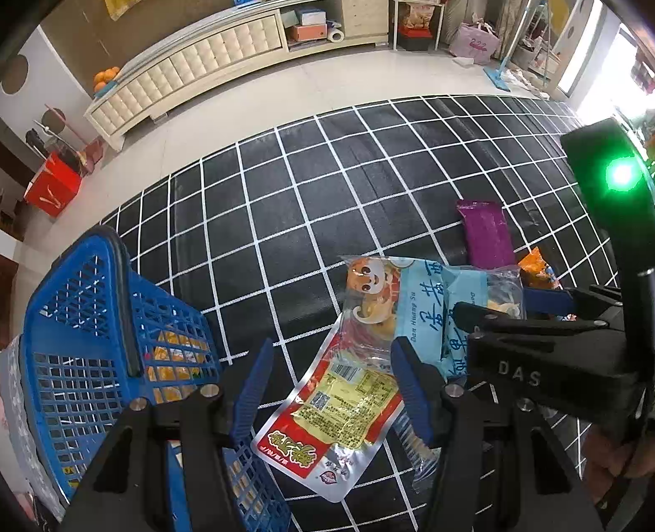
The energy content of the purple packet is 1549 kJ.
(1) Estimate, in the real 3D scene, the distance from the surface at (543, 212) to the red packet near (327, 415).
Solution: 310 mm
(2) Please tell me the depth of the surface at (394, 250) as seen from the camera.
Solution: 217 mm
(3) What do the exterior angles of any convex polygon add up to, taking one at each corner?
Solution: They always add up to 360 degrees.
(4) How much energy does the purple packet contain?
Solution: 1549 kJ
(5) Depth reading at the red packet near (327, 415)?
Solution: 171 mm
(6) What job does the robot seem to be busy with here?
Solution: Sorting packaged snacks with a basket
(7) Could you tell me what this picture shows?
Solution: A robot's gripper arms reach over a black tiled table holding several snack packages, with a blue basket to the left and a cream-coloured cabinet in the background.
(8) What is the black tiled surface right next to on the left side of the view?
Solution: A blue plastic basket is next to it.
